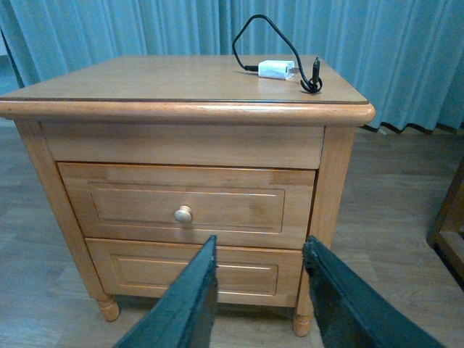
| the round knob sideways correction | 8.0 centimetres to the left |
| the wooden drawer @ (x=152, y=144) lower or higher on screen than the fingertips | higher |
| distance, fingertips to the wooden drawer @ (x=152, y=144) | 31.4 centimetres |
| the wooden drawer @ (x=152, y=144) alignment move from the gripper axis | 11.5 centimetres to the left, then 8.5 centimetres down |
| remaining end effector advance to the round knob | 25.8 centimetres |
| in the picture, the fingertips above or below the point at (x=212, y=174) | below |
